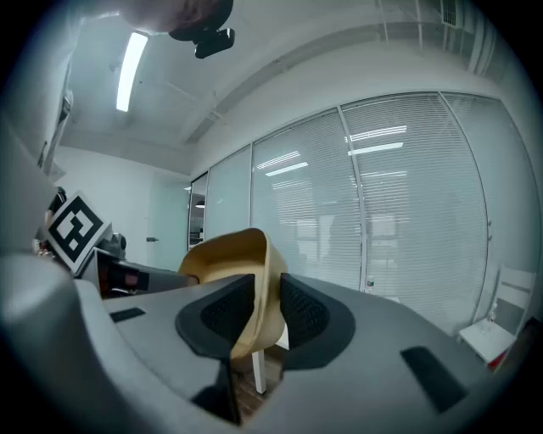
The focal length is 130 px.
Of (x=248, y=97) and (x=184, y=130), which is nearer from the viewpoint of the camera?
(x=248, y=97)

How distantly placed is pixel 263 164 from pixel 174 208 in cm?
238.3

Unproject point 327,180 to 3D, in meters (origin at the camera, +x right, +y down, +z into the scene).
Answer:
(0.451, -0.282, 0.973)

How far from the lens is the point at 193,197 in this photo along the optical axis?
8.794 ft

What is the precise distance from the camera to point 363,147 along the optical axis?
2.662 feet

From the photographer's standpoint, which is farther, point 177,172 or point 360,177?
point 177,172

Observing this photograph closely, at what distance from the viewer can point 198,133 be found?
2.503 meters

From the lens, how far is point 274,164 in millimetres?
1302

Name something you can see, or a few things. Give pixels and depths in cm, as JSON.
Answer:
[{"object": "container", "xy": [226, 253], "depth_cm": 15.8}]

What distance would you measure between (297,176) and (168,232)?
113.30 inches

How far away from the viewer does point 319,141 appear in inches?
40.45

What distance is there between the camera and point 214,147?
2143 millimetres

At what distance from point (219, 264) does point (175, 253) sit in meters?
3.156

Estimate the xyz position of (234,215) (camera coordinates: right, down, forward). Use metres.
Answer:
(-0.480, 0.011, 1.594)

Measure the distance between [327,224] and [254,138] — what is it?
1355 millimetres

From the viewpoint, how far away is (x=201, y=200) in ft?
8.222

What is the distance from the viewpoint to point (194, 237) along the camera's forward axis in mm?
2661

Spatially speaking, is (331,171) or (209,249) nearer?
(209,249)
